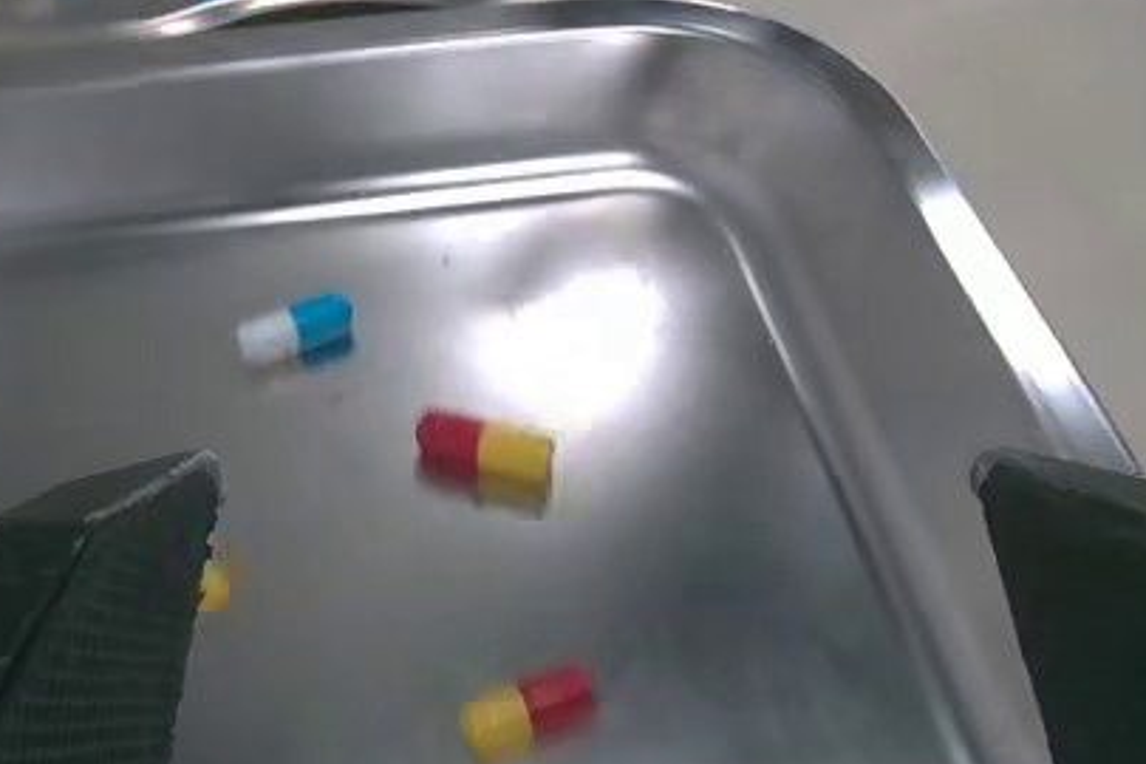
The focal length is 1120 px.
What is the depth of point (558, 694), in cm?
14.3
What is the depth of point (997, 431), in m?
0.154
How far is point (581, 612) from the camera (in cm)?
15.3
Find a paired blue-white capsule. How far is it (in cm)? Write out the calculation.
Position in the image: (321, 321)
Edges: (238, 346), (352, 313)
Size in pixels = √((352 - 238)² + (346 - 313)²) = 119 px
Actual size ≈ 1.9 cm
Distance = focal length × actual size / size in pixels = 1120 × 1.9 / 119 = 17.9 cm
